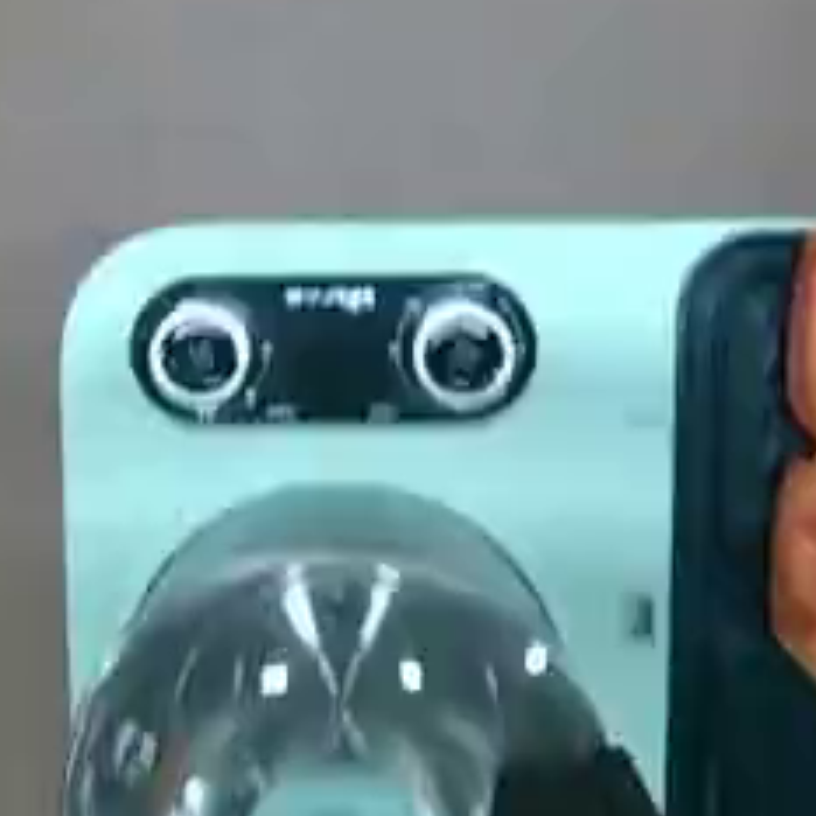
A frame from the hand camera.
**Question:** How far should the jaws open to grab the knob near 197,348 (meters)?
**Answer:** 0.037 m

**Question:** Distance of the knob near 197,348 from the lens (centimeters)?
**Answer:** 45.0 cm

